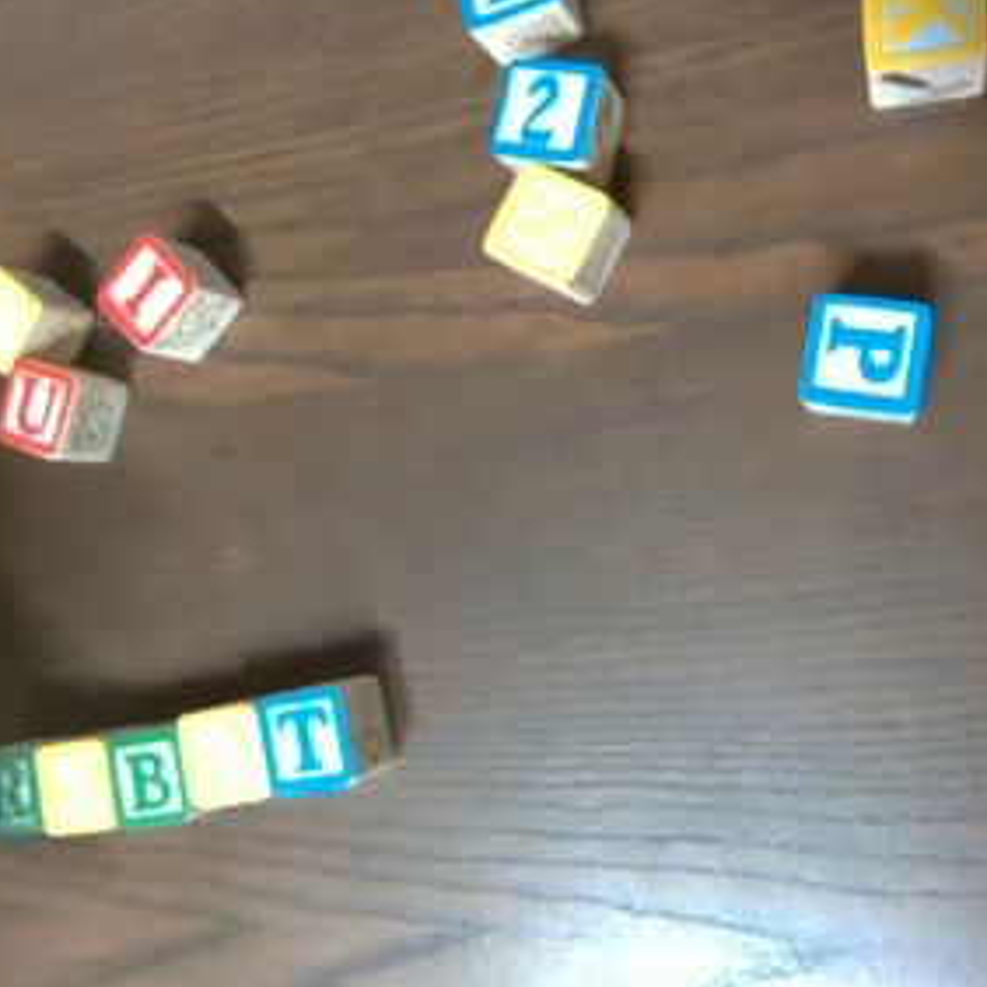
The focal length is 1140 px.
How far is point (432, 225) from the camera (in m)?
0.378
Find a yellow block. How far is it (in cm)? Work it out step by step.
Pixel: (225, 750)
Edges: (215, 707), (231, 804)
Apparent span = sqrt((231 - 215)^2 + (804 - 707)^2) = 98 px
Physical span ≈ 3.1 cm
Depth = focal length * physical span / apparent span = 1140 * 3.1 / 98 = 36.1 cm
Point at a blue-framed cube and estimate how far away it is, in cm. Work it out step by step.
Pixel: (862, 379)
Edges: (806, 349), (928, 365)
Apparent span = sqrt((928 - 806)^2 + (365 - 349)^2) = 123 px
Physical span ≈ 3.0 cm
Depth = focal length * physical span / apparent span = 1140 * 3.0 / 123 = 27.8 cm
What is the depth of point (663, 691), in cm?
34.0
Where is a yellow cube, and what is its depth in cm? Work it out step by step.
Pixel: (558, 232)
Edges: (502, 204), (615, 258)
Apparent span = sqrt((615 - 502)^2 + (258 - 204)^2) = 125 px
Physical span ≈ 3.8 cm
Depth = focal length * physical span / apparent span = 1140 * 3.8 / 125 = 34.7 cm
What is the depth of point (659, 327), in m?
0.348
